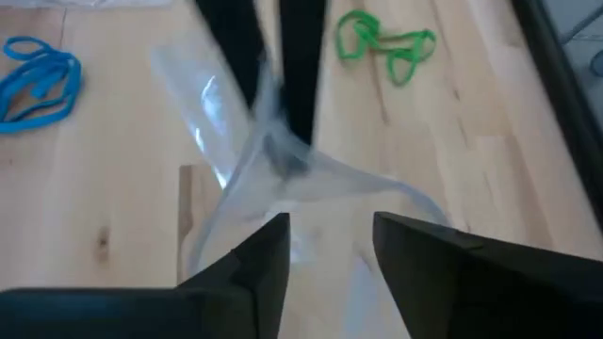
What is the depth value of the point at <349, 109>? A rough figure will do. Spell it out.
two hundred seventy-five millimetres
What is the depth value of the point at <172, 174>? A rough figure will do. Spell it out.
two hundred thirty-four millimetres
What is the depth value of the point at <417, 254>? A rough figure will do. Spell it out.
seventy-three millimetres
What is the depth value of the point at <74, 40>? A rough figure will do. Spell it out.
two hundred sixty millimetres
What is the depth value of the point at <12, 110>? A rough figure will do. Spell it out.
two hundred thirty-two millimetres
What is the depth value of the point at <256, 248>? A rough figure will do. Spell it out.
seventy-seven millimetres
